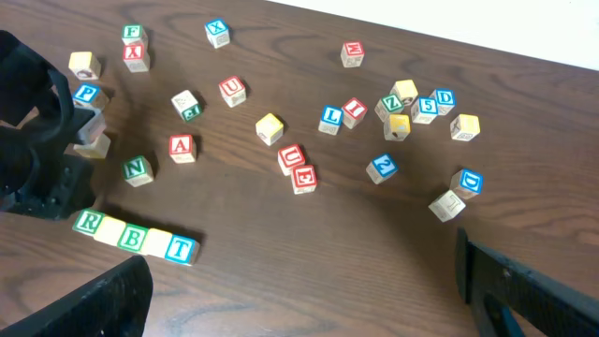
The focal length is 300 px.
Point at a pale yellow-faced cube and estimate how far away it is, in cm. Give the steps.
Pixel: (464, 126)
Endpoints: (465, 114), (465, 140)
Apparent size = 140 - 114 = 26 px
True size ~ 4.2 cm
Depth = focal length * true size / apparent size = 300 * 4.2 / 26 = 48.5 cm
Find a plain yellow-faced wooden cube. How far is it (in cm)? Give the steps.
Pixel: (154, 247)
Endpoints: (152, 255), (161, 230)
Apparent size = sqrt((161 - 152)**2 + (255 - 230)**2) = 27 px
True size ~ 3.1 cm
Depth = focal length * true size / apparent size = 300 * 3.1 / 27 = 34.4 cm
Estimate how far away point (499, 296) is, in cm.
7.4
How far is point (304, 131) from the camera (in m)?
0.48
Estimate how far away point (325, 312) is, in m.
0.39
